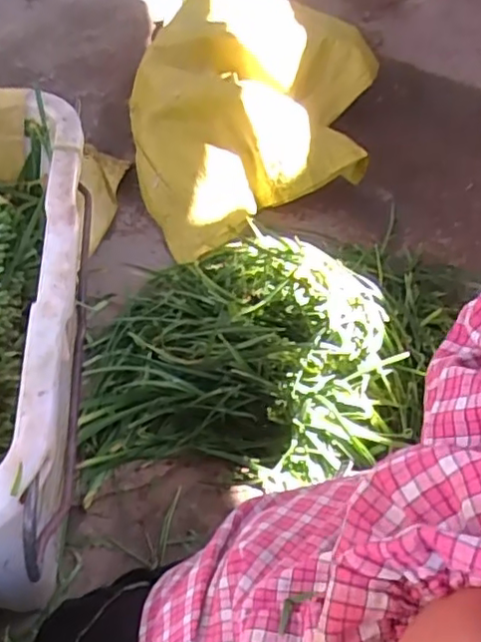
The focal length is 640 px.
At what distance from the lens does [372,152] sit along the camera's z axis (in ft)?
4.155

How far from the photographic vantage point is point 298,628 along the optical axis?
33.1 centimetres

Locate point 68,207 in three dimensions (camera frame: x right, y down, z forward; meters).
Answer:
(-0.152, -0.100, 0.566)

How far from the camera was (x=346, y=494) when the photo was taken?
41.0 cm

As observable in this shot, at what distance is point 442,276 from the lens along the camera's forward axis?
1.025m

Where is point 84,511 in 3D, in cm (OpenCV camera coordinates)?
(-18.9, 23.1, 76.7)

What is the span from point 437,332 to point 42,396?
0.621 m

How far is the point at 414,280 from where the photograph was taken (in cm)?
99.6

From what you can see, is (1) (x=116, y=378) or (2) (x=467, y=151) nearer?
(1) (x=116, y=378)

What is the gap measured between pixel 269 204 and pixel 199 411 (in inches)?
16.23

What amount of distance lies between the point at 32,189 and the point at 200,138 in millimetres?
361

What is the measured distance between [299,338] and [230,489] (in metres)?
0.211

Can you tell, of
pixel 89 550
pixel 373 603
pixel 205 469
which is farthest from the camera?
pixel 205 469

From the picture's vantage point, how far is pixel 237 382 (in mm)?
794

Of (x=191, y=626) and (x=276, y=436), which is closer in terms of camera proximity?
(x=191, y=626)

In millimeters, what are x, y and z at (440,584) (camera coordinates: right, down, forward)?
(66, 87, 210)

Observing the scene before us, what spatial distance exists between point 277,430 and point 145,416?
0.167m

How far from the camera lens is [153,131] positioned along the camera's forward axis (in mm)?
1009

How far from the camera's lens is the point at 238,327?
2.718 ft

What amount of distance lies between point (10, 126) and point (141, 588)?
0.474 meters

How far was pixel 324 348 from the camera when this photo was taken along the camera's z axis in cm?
79.0

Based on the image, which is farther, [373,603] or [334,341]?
[334,341]

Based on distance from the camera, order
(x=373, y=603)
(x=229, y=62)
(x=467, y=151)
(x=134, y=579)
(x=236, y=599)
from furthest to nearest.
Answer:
(x=467, y=151)
(x=229, y=62)
(x=134, y=579)
(x=236, y=599)
(x=373, y=603)
